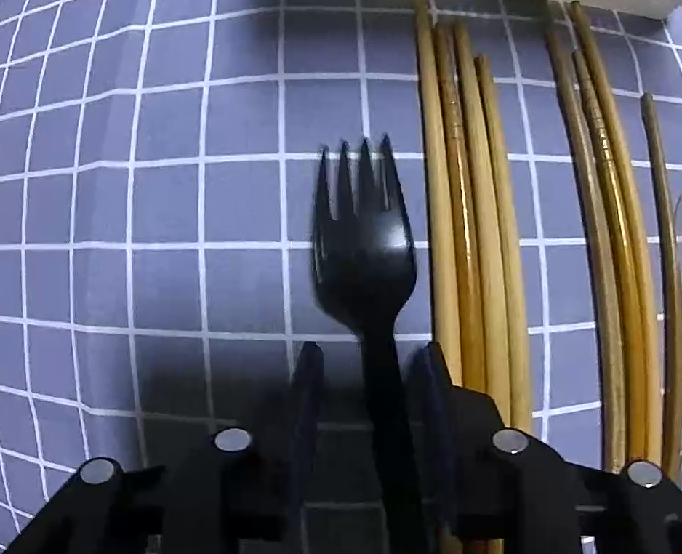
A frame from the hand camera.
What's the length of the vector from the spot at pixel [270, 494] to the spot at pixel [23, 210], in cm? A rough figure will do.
About 15 centimeters.

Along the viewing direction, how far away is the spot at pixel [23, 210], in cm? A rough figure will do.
Roughly 14 centimeters from the viewpoint.

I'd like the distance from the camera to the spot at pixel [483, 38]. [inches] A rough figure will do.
Its depth is about 5 inches.

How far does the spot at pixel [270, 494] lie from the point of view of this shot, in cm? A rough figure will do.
7 centimeters from the camera.

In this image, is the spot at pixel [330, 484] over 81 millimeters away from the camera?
yes

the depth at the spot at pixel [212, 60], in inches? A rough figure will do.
Around 6 inches.

